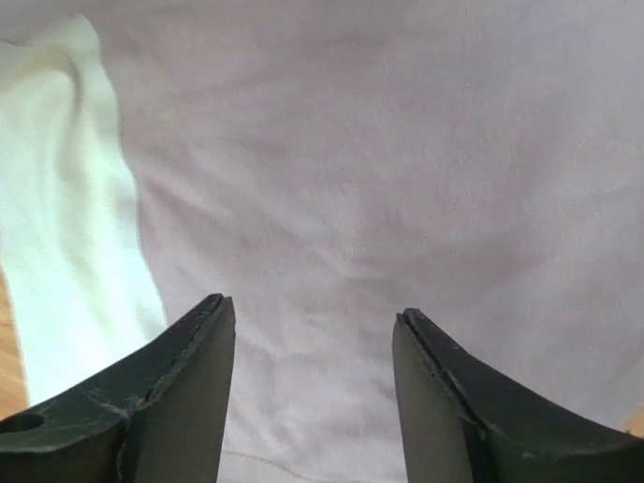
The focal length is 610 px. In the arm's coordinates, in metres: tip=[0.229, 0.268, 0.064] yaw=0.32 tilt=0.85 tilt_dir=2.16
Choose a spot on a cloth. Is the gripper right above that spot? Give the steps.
Cloth: at (486, 120)
Where the gripper would land: (362, 291)
Error right in the image ≈ 0.040 m
Error up in the image ≈ 0.054 m
Image right, in the arm's axes = (cos(yaw), sin(yaw)) = (cos(0.32), sin(0.32)) = (0.949, 0.315)
Image up, in the arm's axes = (-sin(yaw), cos(yaw)) = (-0.315, 0.949)
Move = error right · image right + error up · image up = 0.040 · (0.949, 0.315) + 0.054 · (-0.315, 0.949) = (0.021, 0.064) m
Goal = tip + move = (0.229, 0.268) + (0.021, 0.064) = (0.250, 0.332) m
Length of the move = √(0.021² + 0.064²) = 0.067 m
Lined up (within 0.02 m)? 0.067 ≥ 0.02, so no
